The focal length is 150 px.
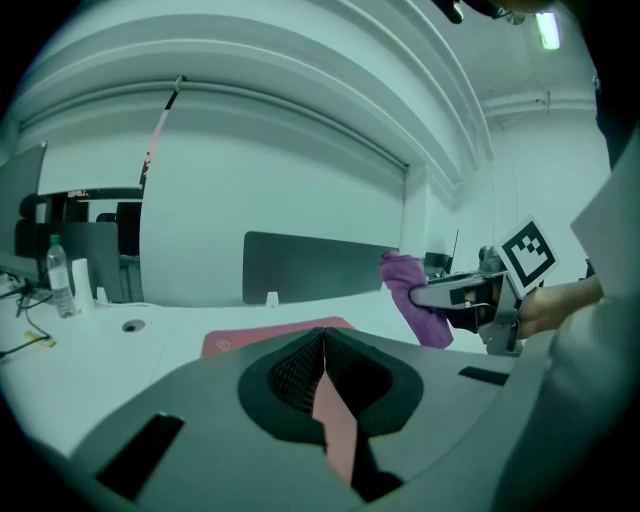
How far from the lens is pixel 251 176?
24.62 inches

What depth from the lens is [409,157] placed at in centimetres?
105.4

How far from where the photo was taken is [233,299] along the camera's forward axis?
2.160 feet

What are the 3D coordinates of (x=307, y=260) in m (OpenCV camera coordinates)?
(-0.050, 0.020, 0.534)

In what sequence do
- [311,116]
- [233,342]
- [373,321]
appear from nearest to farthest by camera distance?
[233,342]
[373,321]
[311,116]

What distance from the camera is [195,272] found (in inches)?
21.98

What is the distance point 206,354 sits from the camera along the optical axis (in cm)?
22.8

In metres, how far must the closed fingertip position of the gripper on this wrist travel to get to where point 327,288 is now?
0.499

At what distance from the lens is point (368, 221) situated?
40.80 inches

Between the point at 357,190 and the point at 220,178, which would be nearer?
the point at 220,178

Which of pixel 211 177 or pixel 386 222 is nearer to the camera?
pixel 211 177

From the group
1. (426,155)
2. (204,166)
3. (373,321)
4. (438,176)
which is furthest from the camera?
(438,176)

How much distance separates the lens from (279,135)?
2.132ft

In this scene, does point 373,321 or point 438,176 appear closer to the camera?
point 373,321

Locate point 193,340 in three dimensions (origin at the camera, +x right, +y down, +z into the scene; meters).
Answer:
(-0.290, 0.194, 0.254)

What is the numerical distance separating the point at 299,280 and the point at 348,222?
0.572 meters

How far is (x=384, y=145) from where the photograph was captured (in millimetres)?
965

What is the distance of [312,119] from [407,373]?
108.8 centimetres

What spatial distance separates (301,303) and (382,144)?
1.238 metres

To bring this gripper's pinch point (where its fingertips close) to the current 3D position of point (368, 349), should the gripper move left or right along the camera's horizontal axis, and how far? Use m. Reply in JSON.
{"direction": "right", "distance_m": 0.018}

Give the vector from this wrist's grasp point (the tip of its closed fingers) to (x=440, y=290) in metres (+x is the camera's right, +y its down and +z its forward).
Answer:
(0.143, -0.008, 0.050)

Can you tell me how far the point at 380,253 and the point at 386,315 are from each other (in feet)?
1.082

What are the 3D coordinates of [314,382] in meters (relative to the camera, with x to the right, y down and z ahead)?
(-0.005, 0.089, 0.087)

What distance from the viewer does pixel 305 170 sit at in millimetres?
754

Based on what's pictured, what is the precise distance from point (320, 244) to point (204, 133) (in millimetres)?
748

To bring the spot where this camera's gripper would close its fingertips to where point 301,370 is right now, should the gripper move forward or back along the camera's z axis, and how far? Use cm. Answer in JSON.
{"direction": "back", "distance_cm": 3.4}

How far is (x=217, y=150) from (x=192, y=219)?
33.4 centimetres
